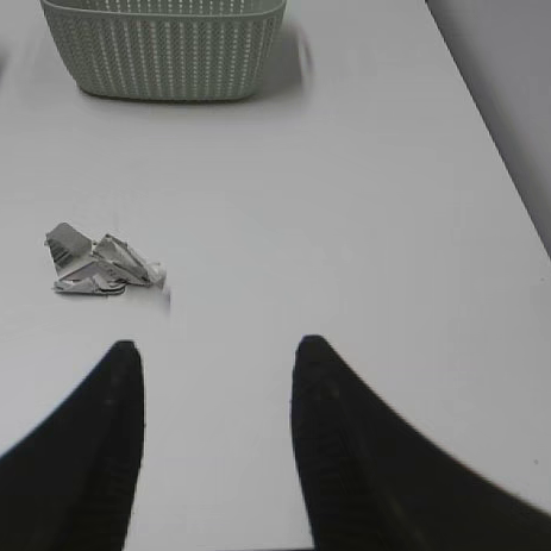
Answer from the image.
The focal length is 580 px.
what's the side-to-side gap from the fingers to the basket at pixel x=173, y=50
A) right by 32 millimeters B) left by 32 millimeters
B

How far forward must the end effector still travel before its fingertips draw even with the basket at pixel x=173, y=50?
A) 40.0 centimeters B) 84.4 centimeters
A

